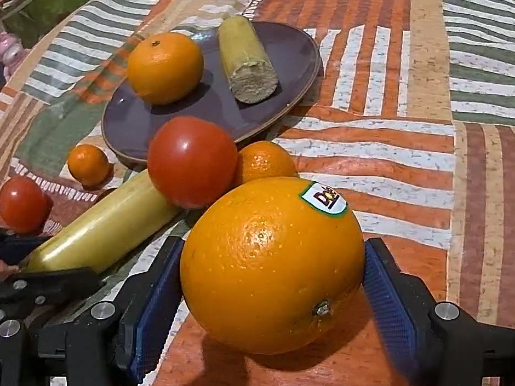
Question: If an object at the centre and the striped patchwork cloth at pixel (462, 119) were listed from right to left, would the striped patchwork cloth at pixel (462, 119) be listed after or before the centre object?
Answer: Before

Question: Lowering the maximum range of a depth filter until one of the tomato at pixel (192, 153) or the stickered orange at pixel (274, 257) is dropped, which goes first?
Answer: The tomato

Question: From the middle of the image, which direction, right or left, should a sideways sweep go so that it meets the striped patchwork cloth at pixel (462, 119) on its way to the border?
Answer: Right

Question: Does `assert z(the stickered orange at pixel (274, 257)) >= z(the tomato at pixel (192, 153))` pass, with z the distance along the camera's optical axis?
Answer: No

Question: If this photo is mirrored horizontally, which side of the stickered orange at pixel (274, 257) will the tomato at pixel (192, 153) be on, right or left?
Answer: Right

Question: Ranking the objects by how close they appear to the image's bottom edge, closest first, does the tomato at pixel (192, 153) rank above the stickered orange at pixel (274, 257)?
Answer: No

